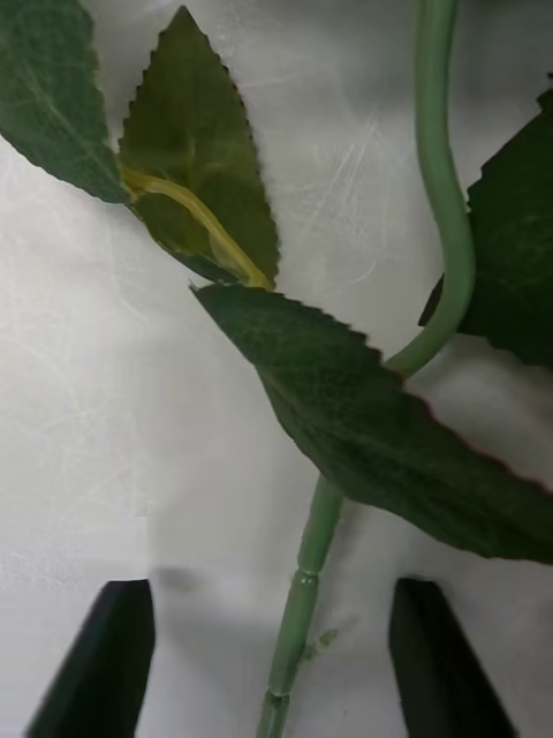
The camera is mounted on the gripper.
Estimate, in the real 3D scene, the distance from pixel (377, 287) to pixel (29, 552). ~10.9 cm.
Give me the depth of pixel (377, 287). ~9.0 cm.
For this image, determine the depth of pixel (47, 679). ~12.5 cm.
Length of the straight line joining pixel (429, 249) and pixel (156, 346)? ~6.0 cm.
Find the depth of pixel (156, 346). ~9.9 cm.
